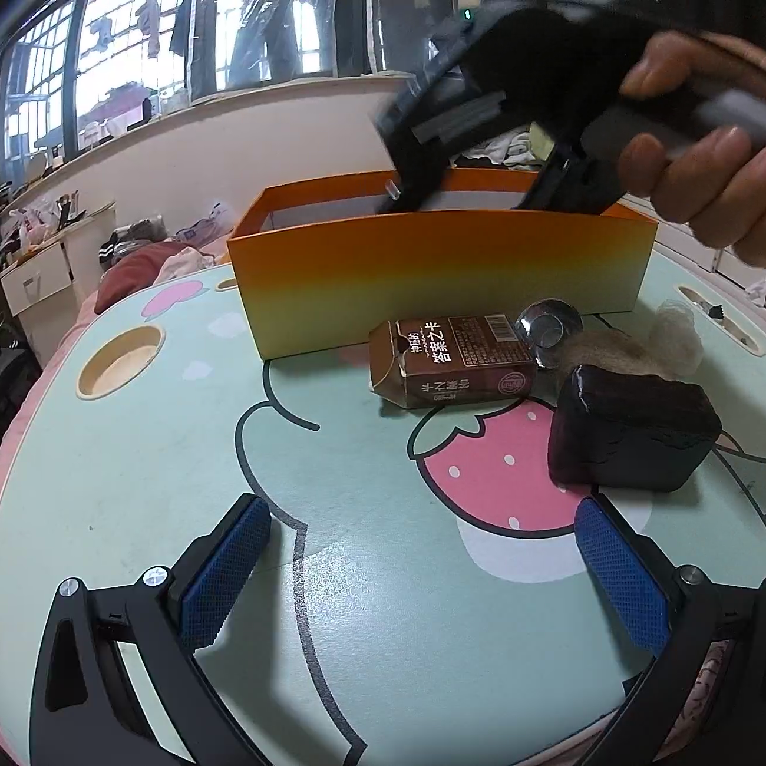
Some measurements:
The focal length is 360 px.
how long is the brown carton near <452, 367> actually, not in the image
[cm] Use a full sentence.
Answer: The estimated length of the brown carton near <452, 367> is 6.7cm.
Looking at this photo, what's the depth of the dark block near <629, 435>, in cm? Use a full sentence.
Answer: From where the picture was taken, the dark block near <629, 435> is about 9.8cm away.
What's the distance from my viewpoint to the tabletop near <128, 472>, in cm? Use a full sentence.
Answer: Seen from the camera, the tabletop near <128, 472> lies at a depth of 11.9cm.
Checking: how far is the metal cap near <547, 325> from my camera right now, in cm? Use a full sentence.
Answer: Seen from the camera, the metal cap near <547, 325> lies at a depth of 15.1cm.
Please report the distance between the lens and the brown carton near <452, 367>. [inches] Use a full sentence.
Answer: The camera is separated from the brown carton near <452, 367> by 5.5in.
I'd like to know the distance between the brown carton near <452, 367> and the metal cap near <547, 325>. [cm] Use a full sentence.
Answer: The distance of the brown carton near <452, 367> from the metal cap near <547, 325> is about 4.9cm.
